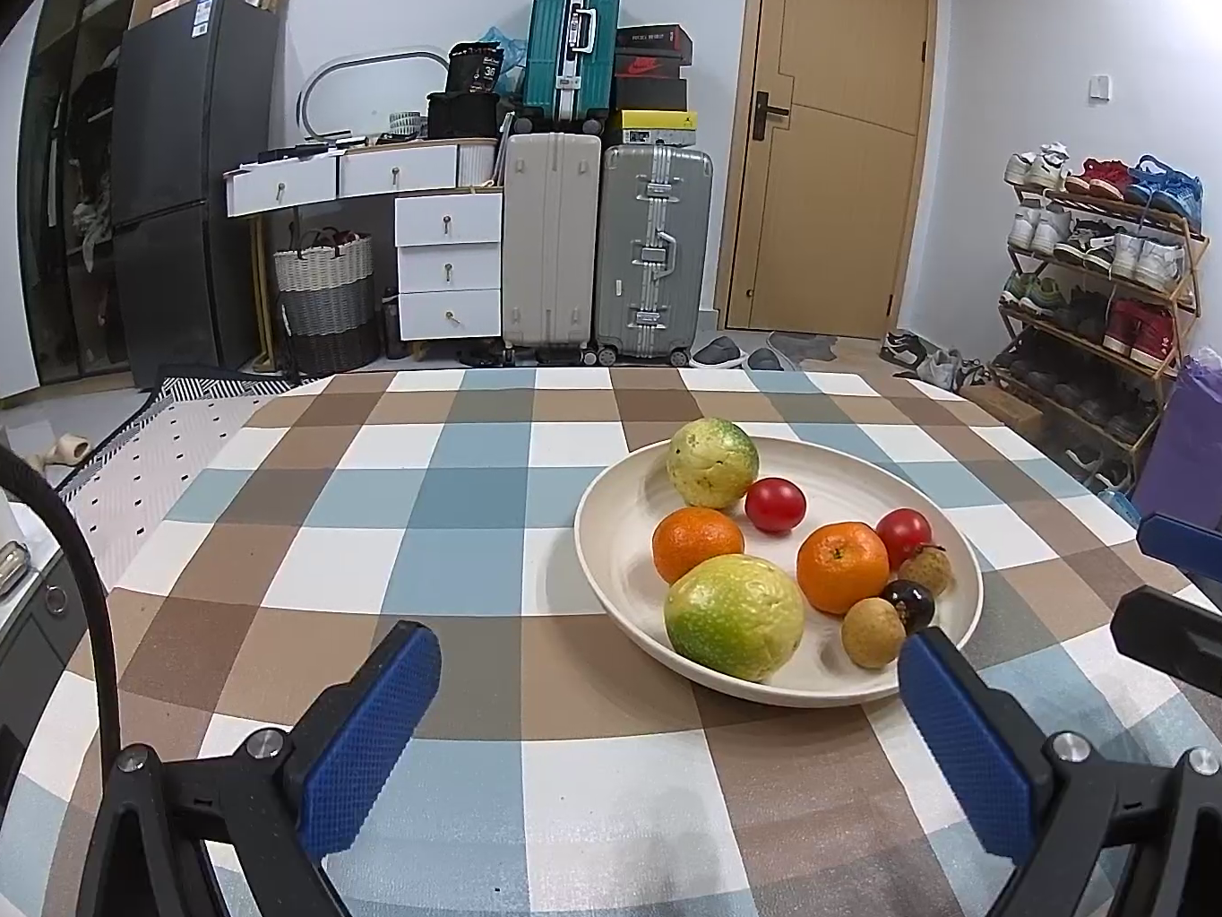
Input: Please report the distance between the lens and the round cream plate located at (x=626, y=501). (in cm) Reply in plain English.
Output: The round cream plate located at (x=626, y=501) is at a depth of 29.1 cm.
Input: Give your best guess for how wide the green fruit located at (x=735, y=610) is. (in cm) Reply in plain English.
Output: The physical width of the green fruit located at (x=735, y=610) comes out to 4.9 cm.
Input: what is distance of the green fruit located at (x=735, y=610) to the camera
(in cm) Reply in plain English.
Output: The camera depth at the green fruit located at (x=735, y=610) is 17.9 cm.
